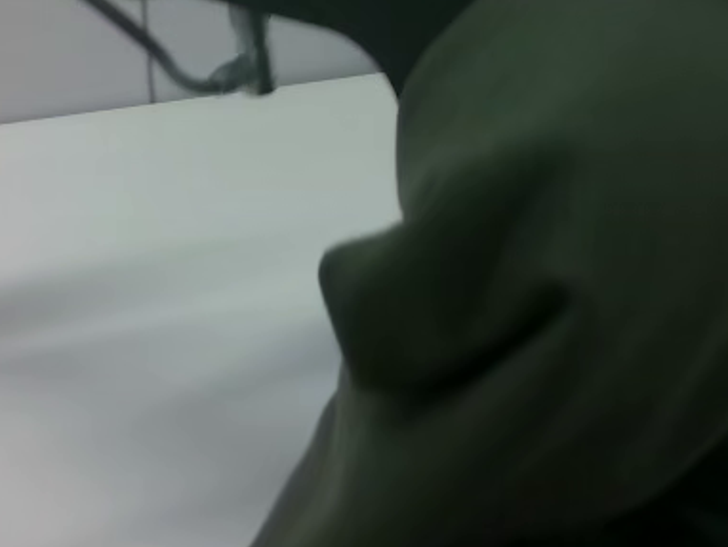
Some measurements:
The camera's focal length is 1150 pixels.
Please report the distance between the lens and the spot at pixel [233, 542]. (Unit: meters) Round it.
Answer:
0.36 meters
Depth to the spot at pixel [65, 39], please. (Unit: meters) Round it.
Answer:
0.76 meters
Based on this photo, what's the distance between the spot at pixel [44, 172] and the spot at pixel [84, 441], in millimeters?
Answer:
301 millimeters
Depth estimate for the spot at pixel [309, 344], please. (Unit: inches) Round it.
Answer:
18 inches
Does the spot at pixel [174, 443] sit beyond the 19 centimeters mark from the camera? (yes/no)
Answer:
yes
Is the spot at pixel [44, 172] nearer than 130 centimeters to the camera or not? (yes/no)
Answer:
yes
